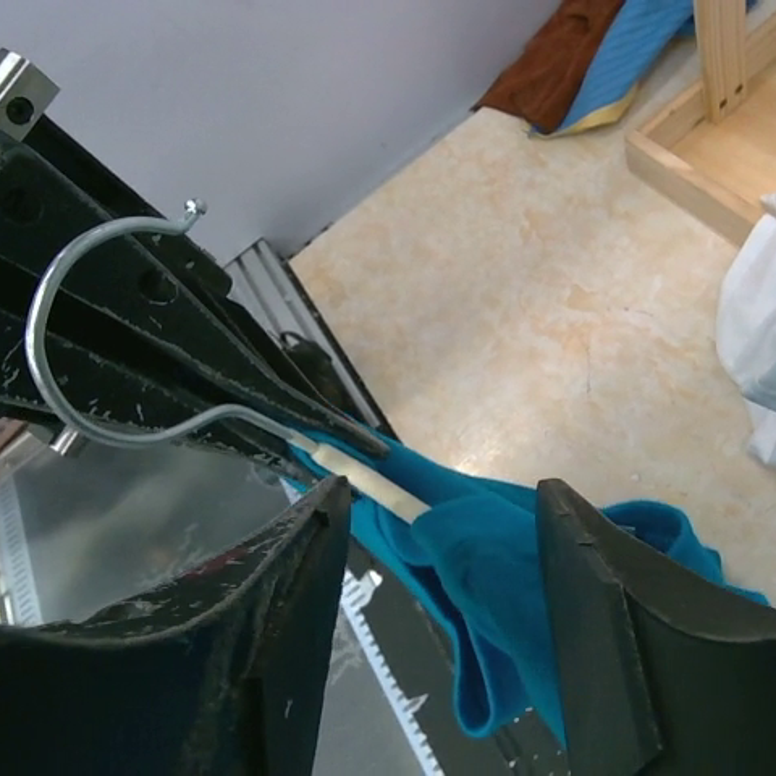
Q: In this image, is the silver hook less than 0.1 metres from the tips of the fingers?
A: Yes
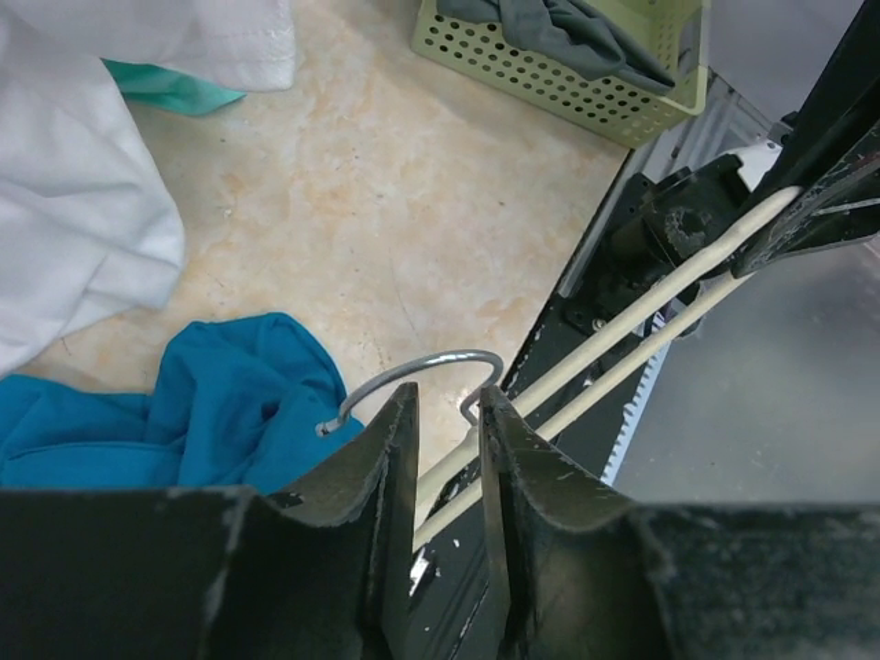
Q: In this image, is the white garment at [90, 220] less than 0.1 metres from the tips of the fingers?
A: No
